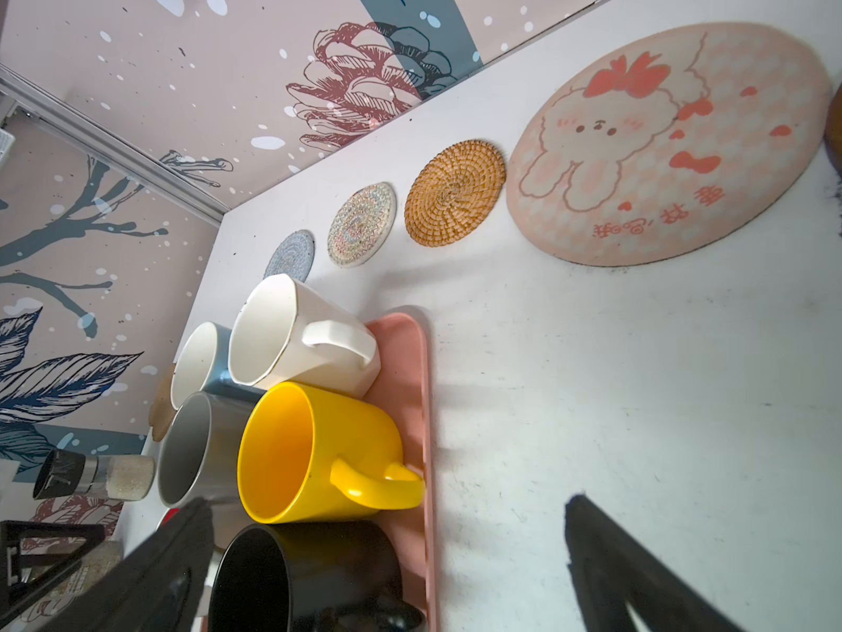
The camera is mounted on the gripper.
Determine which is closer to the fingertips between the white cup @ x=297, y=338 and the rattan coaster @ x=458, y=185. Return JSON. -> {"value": "white cup"}
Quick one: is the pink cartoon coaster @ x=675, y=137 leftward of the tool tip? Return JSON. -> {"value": false}
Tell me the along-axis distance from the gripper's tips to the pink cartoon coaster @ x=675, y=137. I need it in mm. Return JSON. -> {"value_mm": 191}
